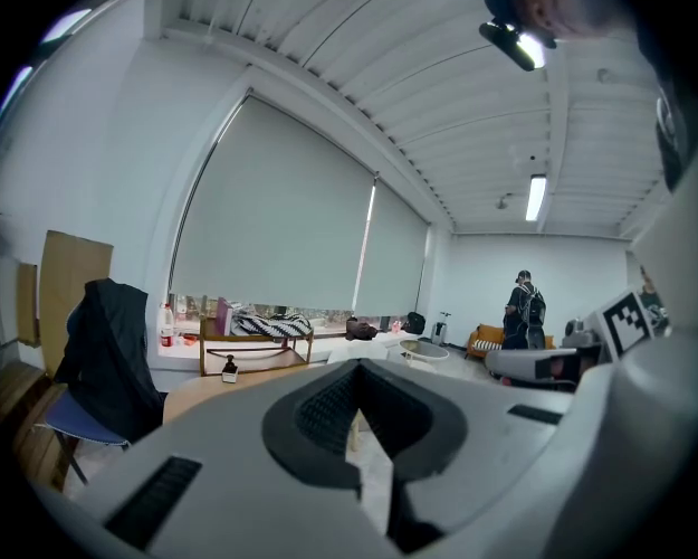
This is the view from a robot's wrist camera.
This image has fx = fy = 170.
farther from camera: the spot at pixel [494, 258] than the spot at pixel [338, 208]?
Yes.
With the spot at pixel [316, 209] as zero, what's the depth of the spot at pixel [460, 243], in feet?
~6.5 feet.
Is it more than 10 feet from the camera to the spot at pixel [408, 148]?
No.
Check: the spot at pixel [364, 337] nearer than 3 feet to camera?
No.
